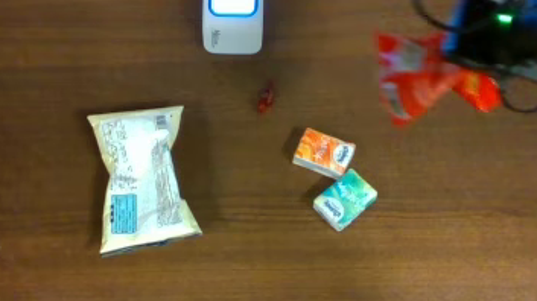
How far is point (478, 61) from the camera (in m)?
0.640
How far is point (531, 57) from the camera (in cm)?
60.0
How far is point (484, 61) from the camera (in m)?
0.641
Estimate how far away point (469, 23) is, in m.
0.635
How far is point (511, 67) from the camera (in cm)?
64.7
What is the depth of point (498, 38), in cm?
60.9
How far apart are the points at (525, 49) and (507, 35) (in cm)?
2.0
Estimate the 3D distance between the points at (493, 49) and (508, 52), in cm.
1.8
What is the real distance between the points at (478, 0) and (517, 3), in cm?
4.8
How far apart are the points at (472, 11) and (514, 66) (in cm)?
6.6
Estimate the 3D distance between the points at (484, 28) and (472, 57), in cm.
2.7
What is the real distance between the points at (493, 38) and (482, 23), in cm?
2.3
